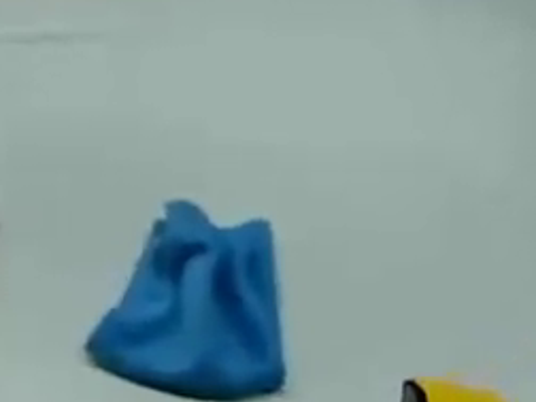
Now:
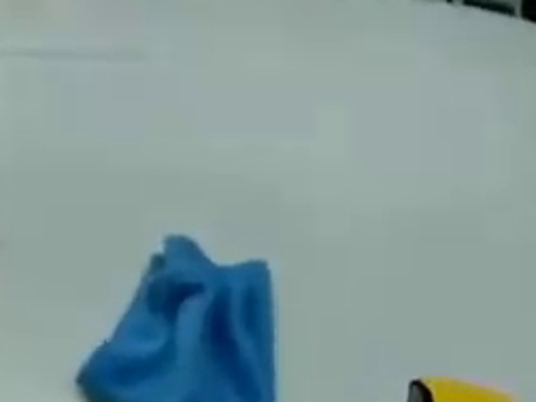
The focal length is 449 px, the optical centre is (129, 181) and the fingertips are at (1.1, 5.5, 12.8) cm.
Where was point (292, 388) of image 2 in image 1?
[300, 342]
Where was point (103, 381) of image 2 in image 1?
[111, 346]
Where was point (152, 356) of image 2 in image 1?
[159, 318]
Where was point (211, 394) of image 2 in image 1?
[221, 351]
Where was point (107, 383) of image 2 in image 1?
[115, 348]
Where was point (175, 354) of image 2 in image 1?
[182, 314]
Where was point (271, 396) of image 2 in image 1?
[279, 351]
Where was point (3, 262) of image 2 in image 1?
[5, 243]
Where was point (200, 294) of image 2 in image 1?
[204, 255]
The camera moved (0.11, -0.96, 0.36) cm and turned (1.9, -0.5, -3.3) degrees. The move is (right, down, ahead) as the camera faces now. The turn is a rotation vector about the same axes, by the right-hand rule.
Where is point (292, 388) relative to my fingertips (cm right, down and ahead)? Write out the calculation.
Same point in image 1: (300, 342)
Lens distortion: too large to triangulate
Estimated depth ≈ 19.5 cm
Right of the camera ≈ 8.1 cm
Down from the camera ≈ 10.2 cm
From the fingertips = (right, down, depth) - fingertips = (8.1, 10.2, 19.5) - (1.1, 5.5, 12.8) = (7.0, 4.7, 6.7) cm
Between the fingers? no
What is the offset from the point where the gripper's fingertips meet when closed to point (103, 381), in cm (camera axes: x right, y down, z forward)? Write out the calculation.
Same point in image 1: (111, 346)
Lens distortion: too large to triangulate
Estimated depth ≈ 20.3 cm
Right of the camera ≈ -1.3 cm
Down from the camera ≈ 9.8 cm
From the fingertips = (right, down, depth) - fingertips = (-1.3, 9.8, 20.3) - (1.1, 5.5, 12.8) = (-2.4, 4.3, 7.5) cm
Between the fingers? no
